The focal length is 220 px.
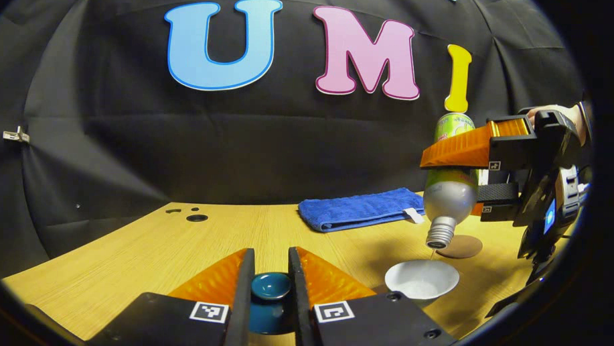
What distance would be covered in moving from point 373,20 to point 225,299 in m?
0.772

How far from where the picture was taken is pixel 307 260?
125 mm

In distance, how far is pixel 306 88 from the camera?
523mm

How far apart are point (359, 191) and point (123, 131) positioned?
2.442 feet

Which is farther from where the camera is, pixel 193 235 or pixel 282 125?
pixel 282 125

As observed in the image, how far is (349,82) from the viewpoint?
1.769ft

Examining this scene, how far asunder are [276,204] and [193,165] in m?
0.271

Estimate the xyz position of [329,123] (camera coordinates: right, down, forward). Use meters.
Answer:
(0.063, -0.153, 0.570)

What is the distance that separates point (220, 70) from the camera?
448 mm

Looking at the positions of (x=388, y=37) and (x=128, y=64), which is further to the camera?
(x=388, y=37)

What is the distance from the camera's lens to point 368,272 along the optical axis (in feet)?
0.873

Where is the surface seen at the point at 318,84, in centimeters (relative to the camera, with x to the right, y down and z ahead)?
(3.7, -26.2, 52.4)

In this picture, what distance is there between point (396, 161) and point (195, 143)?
0.616 metres

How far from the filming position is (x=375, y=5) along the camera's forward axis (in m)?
0.474

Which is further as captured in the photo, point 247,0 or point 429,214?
point 247,0

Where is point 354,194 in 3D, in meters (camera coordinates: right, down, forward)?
(0.152, 0.080, 0.670)

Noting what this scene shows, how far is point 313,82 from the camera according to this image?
521 millimetres

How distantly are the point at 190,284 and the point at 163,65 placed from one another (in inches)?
23.07

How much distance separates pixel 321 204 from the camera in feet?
1.839

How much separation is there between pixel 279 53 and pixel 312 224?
481 mm

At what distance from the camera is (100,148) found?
0.408m
